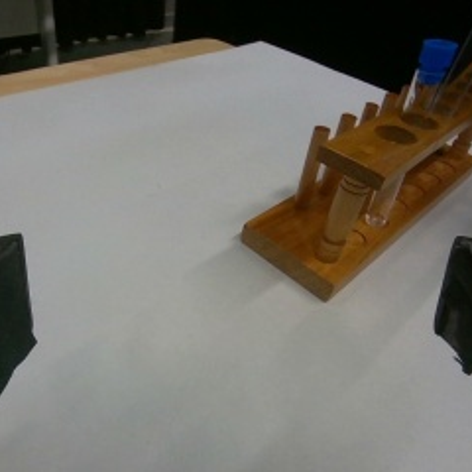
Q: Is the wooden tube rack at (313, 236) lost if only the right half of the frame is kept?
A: no
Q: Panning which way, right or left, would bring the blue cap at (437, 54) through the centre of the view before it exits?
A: right
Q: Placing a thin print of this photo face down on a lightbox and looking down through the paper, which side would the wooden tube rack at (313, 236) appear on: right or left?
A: left
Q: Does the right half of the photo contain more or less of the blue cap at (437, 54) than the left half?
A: more
